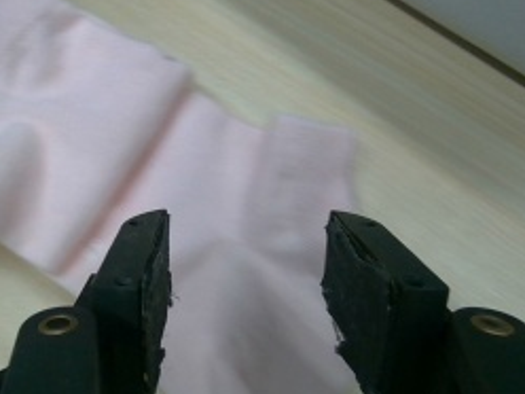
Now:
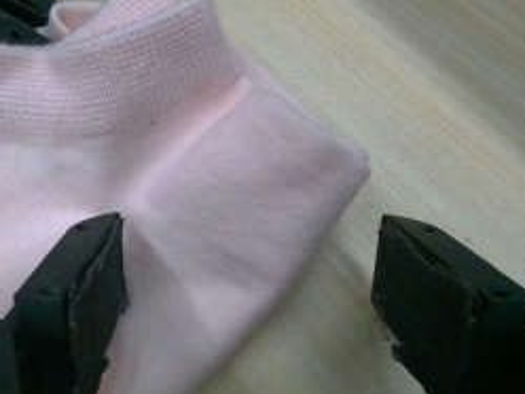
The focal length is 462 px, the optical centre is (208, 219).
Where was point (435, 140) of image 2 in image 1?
[243, 68]
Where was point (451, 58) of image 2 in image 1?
[255, 9]
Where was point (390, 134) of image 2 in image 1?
[212, 69]
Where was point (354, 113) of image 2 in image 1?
[186, 58]
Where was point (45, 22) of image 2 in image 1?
out of view
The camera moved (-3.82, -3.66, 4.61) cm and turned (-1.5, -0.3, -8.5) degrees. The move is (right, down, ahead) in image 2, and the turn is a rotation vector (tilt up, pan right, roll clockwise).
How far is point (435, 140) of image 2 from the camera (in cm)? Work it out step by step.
Same point in image 1: (243, 68)
Lens distortion: small
Without the rotation = (243, 68) rotated by (1.5, 0.3, 8.5) degrees = (269, 62)
Parallax in x = 269 - 435 = -166 px
Pixels from centre = 269 - 208 = 61 px
Depth = (focal length · move right - pixels from centre · move ahead) / parallax = (462 · (-3.82) - 61 · 4.61) / (-166) = (-1764.84 - 281.21) / (-166) = -2046.05 / (-166) = 12.3 cm
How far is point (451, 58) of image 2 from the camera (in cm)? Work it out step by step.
Same point in image 1: (255, 9)
Lens distortion: small
Without the rotation = (255, 9) rotated by (1.5, 0.3, 8.5) degrees = (290, 4)
Parallax in x = 290 - 451 = -161 px
Pixels from centre = 290 - 208 = 82 px
Depth = (focal length · move right - pixels from centre · move ahead) / parallax = (462 · (-3.82) - 82 · 4.61) / (-161) = (-1764.84 - 378.02) / (-161) = -2142.86 / (-161) = 13.3 cm
